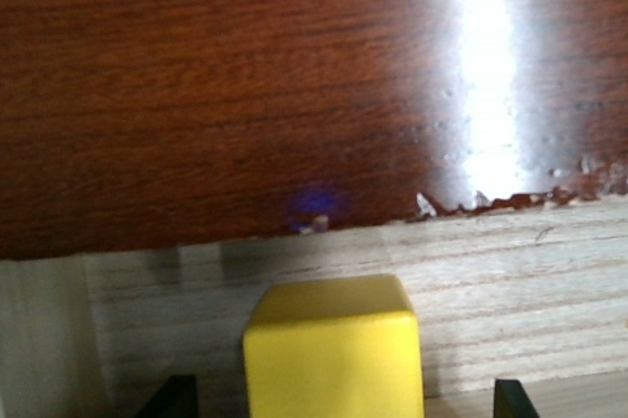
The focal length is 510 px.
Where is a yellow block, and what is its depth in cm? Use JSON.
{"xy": [332, 352], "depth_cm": 14.5}
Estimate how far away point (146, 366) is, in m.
0.19
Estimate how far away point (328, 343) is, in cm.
14.5
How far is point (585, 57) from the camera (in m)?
0.10
